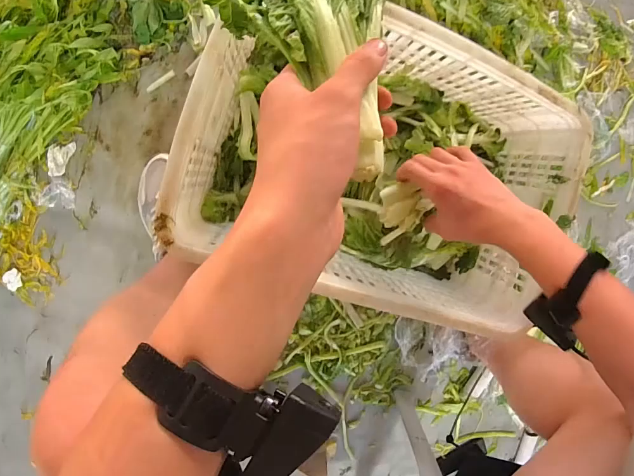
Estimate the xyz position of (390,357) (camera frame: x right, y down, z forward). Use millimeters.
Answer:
(157, 257, 801)

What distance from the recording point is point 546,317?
0.36 metres

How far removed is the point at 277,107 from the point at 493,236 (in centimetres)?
27.9

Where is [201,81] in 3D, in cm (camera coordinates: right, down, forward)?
(-13.2, -17.4, 39.7)

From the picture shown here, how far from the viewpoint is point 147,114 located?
674 millimetres

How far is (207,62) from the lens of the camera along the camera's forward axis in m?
0.39

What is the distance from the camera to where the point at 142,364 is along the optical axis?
0.548 ft

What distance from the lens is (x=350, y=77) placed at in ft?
0.66

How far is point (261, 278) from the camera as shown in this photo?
17.3 centimetres

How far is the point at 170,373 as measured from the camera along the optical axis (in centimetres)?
15.8

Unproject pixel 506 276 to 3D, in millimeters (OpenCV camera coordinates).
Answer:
(312, 59, 588)

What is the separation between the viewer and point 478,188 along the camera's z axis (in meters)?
0.39

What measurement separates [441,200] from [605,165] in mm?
768

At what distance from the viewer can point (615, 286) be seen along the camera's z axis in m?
0.28
